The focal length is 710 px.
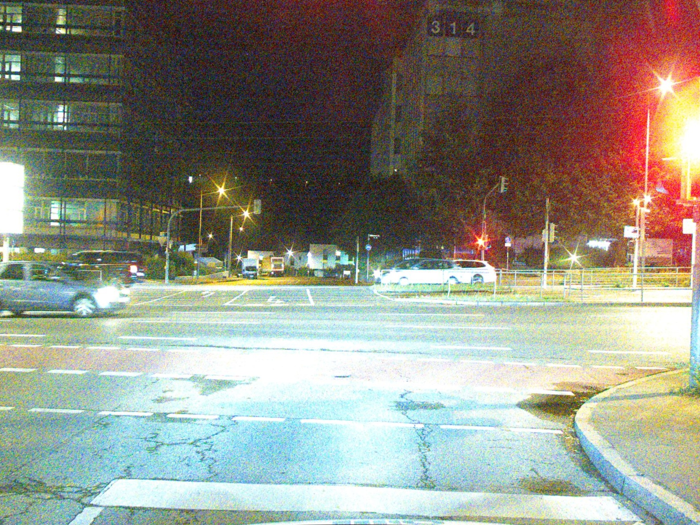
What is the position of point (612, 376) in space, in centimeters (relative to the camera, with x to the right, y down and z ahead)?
(386, 159, 1037)

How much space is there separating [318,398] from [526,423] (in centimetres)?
232

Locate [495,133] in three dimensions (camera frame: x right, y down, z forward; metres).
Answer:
(11.54, -9.76, 55.80)

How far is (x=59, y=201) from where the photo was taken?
58.8m

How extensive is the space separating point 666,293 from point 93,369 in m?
26.5

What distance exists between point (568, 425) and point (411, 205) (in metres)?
46.2

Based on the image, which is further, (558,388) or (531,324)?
(531,324)

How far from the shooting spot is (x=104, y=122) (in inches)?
2489

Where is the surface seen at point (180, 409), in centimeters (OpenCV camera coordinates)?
(-176, 145, 735)

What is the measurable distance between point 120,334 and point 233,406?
755 cm

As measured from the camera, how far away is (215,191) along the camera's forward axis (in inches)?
2678

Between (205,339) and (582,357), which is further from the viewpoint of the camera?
(205,339)

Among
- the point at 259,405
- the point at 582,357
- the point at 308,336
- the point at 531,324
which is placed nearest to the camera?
the point at 259,405

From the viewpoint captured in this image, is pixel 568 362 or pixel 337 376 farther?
pixel 568 362

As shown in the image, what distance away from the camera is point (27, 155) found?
58994 millimetres

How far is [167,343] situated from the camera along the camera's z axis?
1296cm

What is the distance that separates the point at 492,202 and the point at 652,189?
1102 cm

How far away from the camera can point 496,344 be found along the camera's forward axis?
45.9ft

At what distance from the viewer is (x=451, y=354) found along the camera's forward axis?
1236 centimetres

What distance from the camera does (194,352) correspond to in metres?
11.7

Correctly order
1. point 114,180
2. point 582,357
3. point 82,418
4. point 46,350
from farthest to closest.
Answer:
point 114,180, point 582,357, point 46,350, point 82,418

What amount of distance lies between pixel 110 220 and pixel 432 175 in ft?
88.4

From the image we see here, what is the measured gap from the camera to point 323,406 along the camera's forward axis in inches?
304
